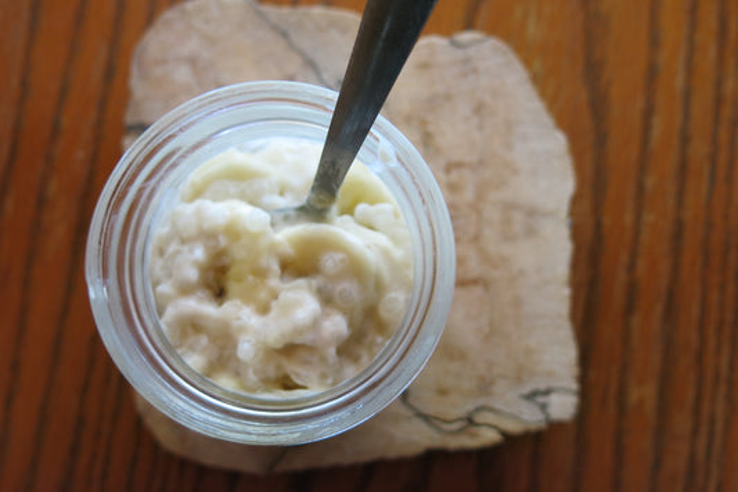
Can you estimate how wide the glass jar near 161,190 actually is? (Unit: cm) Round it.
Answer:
8 cm.
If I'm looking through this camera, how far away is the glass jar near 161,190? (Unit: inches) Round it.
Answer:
8 in.
